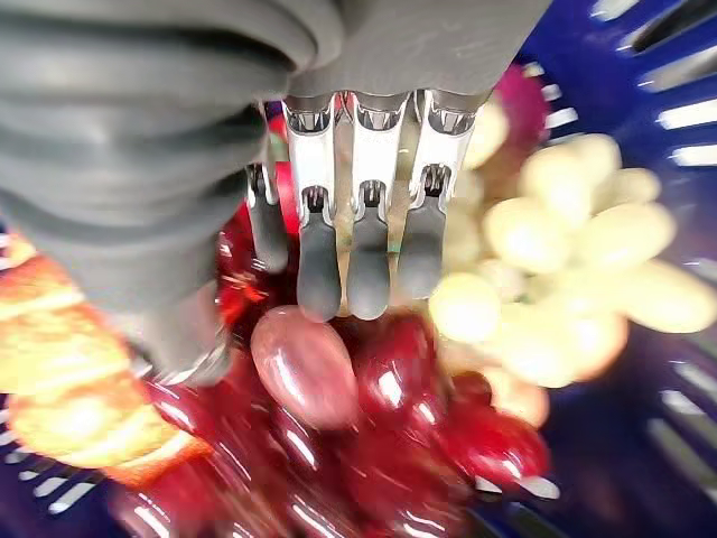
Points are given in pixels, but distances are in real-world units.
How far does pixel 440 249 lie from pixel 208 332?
0.074 meters

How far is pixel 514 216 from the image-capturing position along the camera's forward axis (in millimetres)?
127

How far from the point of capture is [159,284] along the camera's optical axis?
71mm

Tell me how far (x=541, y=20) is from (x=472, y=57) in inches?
5.16

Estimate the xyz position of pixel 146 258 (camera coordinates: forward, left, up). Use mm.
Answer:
(59, 32, 4)

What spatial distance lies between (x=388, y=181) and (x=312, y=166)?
0.027 meters

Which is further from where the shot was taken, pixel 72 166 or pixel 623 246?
pixel 623 246

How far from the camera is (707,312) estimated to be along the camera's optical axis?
0.423 ft

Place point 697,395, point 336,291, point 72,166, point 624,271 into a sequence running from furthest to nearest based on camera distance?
point 697,395 → point 624,271 → point 336,291 → point 72,166

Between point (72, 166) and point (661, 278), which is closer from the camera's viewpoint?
point (72, 166)

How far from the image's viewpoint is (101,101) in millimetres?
39

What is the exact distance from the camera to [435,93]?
90 millimetres

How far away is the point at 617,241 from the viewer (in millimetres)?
121

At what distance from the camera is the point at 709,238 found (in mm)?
145

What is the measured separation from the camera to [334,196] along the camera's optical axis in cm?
12.7

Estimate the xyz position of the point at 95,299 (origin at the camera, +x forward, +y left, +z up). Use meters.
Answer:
(0.069, 0.047, -0.003)

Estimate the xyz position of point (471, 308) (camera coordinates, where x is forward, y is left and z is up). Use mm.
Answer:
(117, -43, -8)

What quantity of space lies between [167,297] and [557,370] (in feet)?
0.493

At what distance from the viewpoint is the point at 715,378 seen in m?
0.155

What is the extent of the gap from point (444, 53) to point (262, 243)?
0.088 m

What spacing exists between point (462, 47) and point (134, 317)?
0.085 metres

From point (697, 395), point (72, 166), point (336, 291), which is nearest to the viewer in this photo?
point (72, 166)

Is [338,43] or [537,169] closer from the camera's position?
[338,43]
